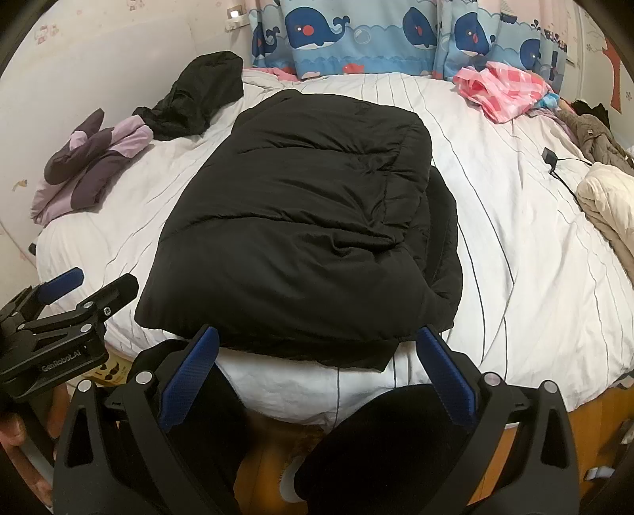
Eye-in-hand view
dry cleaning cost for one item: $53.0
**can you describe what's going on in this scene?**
a wide-angle view looks down at a bed with a white striped cover and some clothing spread around on it, including a big dark quilted item folded in the middle. a curtain with whales hangs behind the bed, and black gripper arms with blue pads reach in from the bottom. someone's legs in dark trousers are visible below the bed's edge.

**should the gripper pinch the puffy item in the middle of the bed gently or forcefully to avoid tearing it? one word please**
gently

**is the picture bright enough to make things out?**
yes, the scene is evenly lit and the main things are easy to see.

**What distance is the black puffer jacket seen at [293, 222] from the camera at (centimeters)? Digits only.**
16.4

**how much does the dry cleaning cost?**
the dry cleaning costs $53.0.

